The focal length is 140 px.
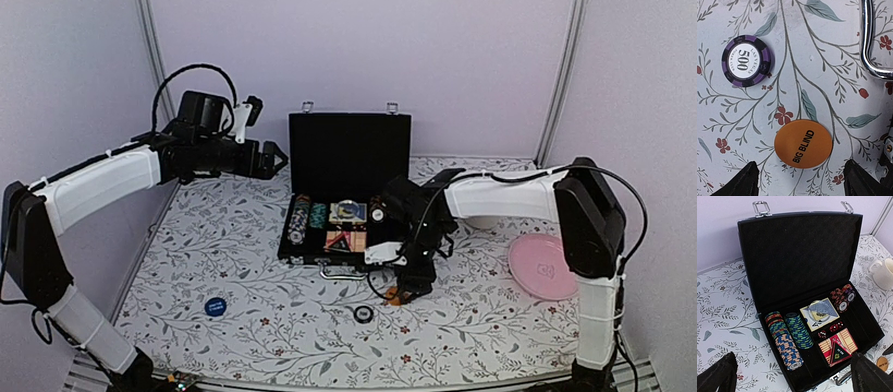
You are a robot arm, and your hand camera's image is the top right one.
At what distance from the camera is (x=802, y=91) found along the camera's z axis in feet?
0.343

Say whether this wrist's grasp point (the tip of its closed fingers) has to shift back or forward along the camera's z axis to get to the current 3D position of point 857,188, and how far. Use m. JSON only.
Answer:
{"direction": "back", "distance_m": 0.028}

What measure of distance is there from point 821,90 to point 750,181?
8.2cm

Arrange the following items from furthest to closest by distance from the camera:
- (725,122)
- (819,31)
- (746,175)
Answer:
1. (725,122)
2. (819,31)
3. (746,175)

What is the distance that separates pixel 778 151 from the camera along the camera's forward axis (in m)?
0.114

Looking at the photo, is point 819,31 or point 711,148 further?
point 711,148

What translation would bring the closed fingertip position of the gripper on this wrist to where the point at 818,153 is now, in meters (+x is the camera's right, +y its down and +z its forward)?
(0.016, -0.004, 0.018)

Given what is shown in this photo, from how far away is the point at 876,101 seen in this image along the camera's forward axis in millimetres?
101

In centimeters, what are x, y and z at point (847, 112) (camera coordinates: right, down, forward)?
(4.1, 1.1, 10.5)

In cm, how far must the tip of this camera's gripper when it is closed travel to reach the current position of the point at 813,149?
2.2

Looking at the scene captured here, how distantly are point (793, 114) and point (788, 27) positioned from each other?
68 millimetres

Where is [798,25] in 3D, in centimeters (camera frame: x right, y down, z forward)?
(0.2, -5.4, 9.4)

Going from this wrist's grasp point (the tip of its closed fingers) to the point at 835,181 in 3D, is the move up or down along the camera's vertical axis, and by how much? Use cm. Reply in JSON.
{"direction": "down", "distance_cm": 3.5}

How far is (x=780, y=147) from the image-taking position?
11.3 centimetres

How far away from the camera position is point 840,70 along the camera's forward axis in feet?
0.324

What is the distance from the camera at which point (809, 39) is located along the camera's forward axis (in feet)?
0.314

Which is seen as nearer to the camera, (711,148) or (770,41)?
(770,41)

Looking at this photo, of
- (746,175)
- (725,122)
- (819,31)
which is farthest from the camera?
(725,122)

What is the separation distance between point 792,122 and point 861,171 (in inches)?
2.44

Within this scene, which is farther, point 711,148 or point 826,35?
point 711,148

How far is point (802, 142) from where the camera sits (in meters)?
0.110

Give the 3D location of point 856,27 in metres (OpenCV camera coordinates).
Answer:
(0.047, -0.054, 0.090)

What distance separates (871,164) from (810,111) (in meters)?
0.086

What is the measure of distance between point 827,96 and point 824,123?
0.023 meters

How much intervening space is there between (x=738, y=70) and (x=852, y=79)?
0.087 m

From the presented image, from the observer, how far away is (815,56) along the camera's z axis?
0.323ft

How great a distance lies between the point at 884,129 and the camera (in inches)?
4.17
